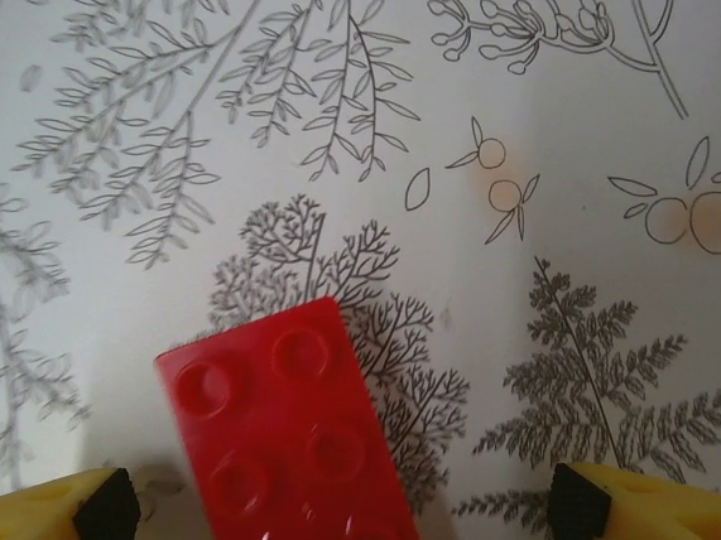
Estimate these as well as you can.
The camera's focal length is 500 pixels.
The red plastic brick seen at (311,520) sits 1.6 centimetres from the gripper's fingertips.
